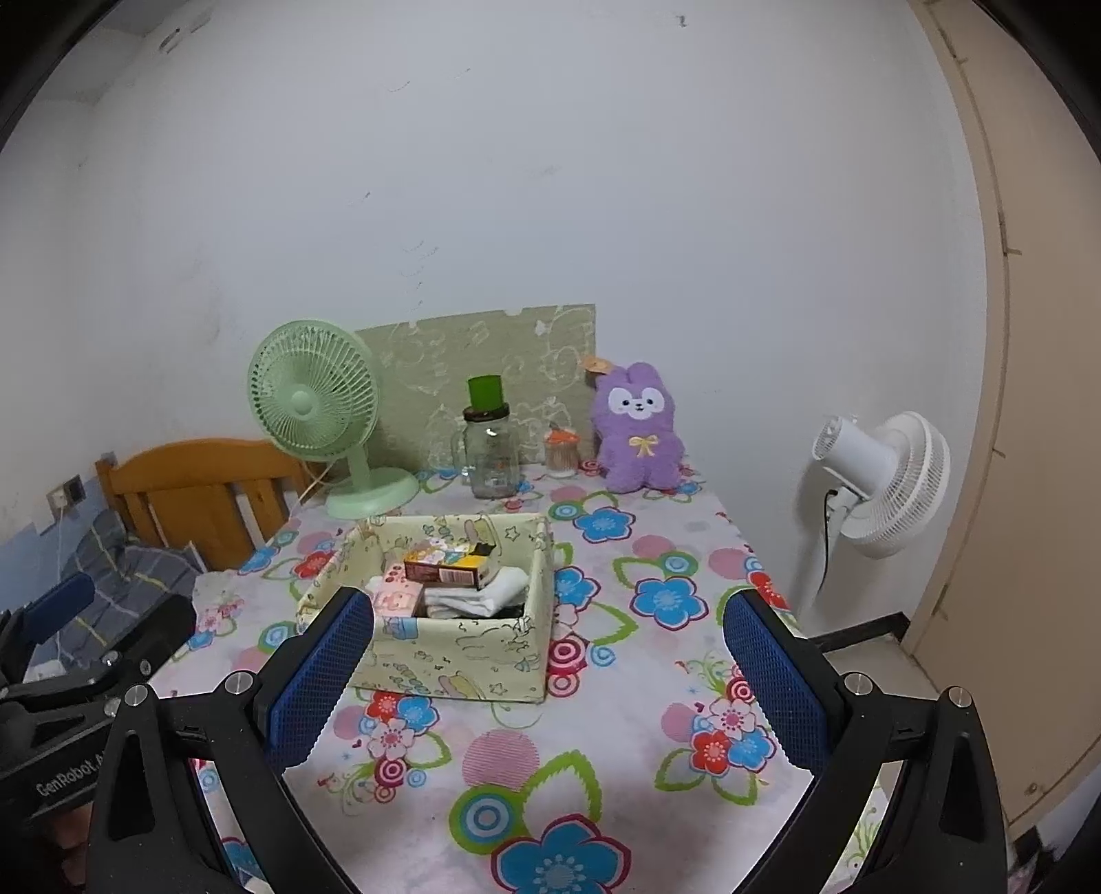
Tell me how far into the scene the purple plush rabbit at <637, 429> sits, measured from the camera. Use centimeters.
Its depth is about 62.6 centimeters.
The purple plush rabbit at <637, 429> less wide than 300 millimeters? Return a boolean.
True
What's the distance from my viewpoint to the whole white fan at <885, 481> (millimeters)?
The depth is 567 millimeters.
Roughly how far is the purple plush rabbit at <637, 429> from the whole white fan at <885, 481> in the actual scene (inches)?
Best guess: 18.3 inches.
